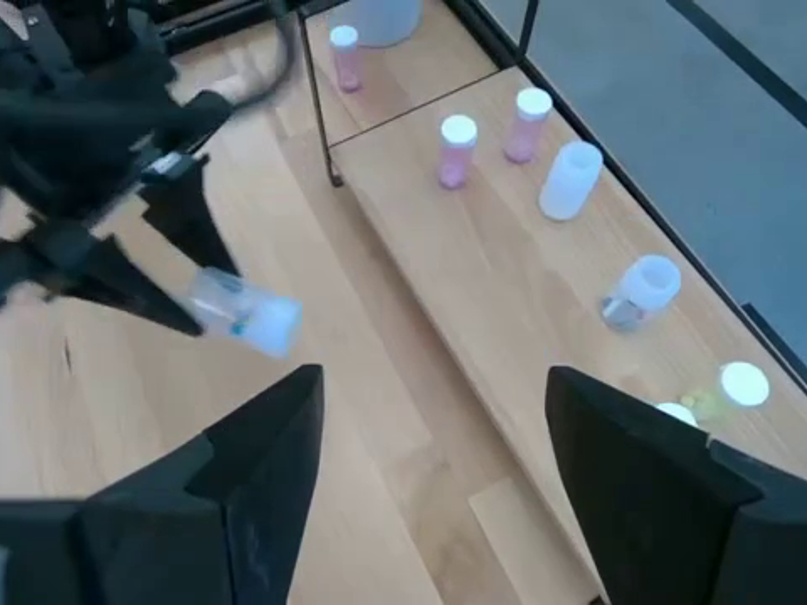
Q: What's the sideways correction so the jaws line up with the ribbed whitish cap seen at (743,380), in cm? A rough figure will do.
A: Right: 21 cm.
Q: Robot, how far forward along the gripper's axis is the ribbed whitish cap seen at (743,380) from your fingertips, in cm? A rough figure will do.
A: About 19 cm.
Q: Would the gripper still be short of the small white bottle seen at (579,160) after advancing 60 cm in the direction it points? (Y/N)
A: N.
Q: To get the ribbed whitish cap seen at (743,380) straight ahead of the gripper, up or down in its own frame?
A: Down.
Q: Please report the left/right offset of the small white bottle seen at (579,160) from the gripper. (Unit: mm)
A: Right: 133 mm.
